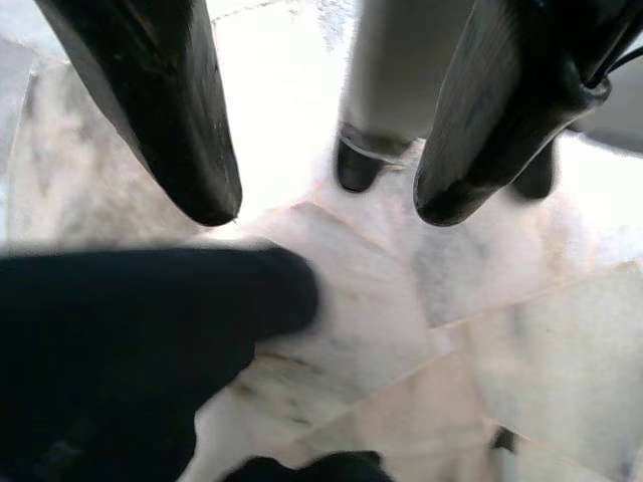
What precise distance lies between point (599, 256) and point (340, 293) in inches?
15.74

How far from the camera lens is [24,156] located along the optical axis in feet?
2.025

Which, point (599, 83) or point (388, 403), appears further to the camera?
point (388, 403)

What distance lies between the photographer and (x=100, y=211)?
0.612m

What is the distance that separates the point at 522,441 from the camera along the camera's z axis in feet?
1.930

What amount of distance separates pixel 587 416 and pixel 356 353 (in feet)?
1.175

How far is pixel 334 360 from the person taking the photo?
59.8 cm

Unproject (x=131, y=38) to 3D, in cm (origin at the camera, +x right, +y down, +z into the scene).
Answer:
(-3.4, -3.8, 7.2)

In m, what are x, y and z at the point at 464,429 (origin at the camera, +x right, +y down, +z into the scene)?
(0.214, 0.272, 0.591)

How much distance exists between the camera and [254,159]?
1.989ft

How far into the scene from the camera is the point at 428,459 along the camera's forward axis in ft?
1.934

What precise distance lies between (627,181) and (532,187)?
5.97 inches

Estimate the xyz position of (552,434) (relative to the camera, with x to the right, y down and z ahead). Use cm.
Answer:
(34.4, 27.9, 58.9)

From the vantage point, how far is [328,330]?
0.599 m

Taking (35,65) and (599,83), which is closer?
(599,83)

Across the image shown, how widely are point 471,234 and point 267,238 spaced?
0.309 m

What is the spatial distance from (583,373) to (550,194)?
274 millimetres

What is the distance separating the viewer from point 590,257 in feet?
1.980

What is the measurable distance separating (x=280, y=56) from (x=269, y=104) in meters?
0.077

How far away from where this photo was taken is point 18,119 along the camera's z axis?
2.034ft
